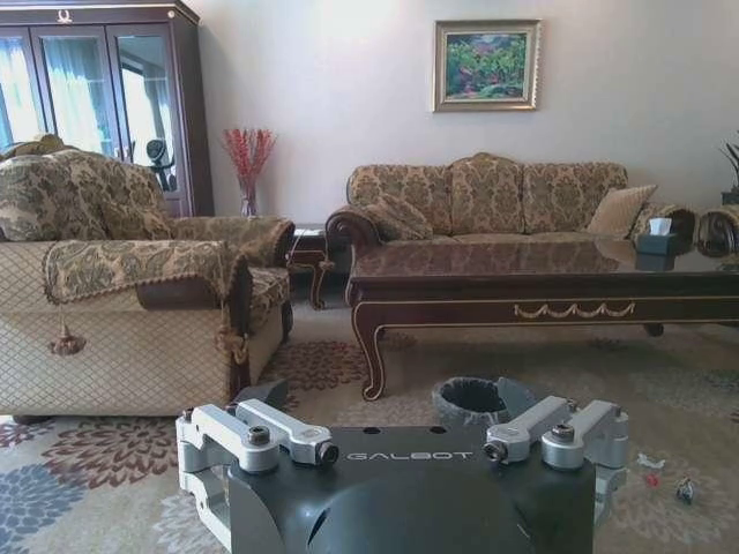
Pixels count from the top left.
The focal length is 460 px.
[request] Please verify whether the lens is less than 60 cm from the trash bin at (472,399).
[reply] no
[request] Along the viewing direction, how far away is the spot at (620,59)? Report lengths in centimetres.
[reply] 344.3
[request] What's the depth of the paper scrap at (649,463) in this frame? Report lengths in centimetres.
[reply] 137.6
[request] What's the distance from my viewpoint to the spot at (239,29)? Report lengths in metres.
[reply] 3.451
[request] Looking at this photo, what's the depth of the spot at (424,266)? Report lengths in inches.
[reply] 74.0
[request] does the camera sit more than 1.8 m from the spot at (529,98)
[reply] yes
